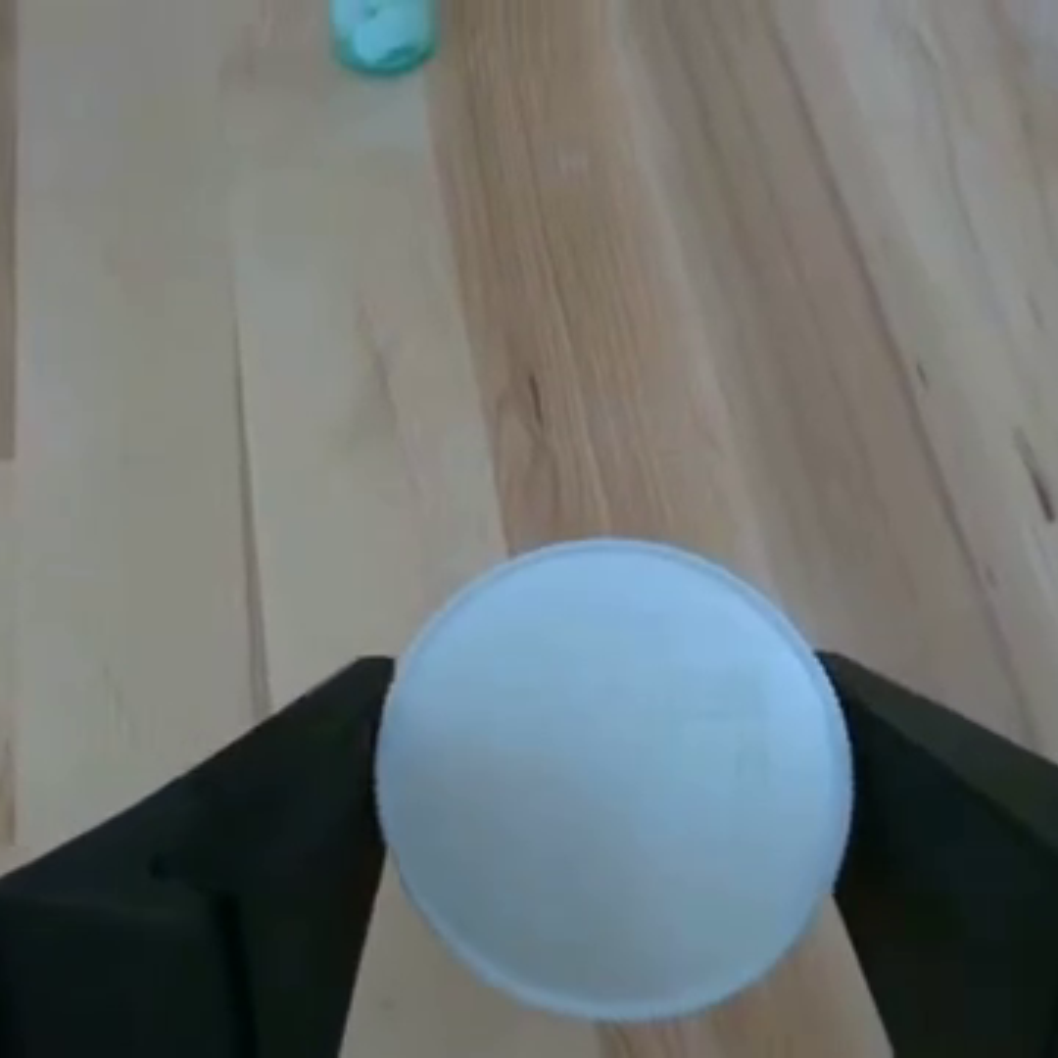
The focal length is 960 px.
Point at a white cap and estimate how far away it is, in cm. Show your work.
Location: (615, 759)
Edge pixels: (377, 780), (850, 780)
Apparent span = 850 − 377 = 473 px
Physical span ≈ 4.3 cm
Depth = focal length × physical span / apparent span = 960 × 4.3 / 473 = 8.7 cm
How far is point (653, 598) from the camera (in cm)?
9.2
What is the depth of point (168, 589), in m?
0.166
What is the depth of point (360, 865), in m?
0.088
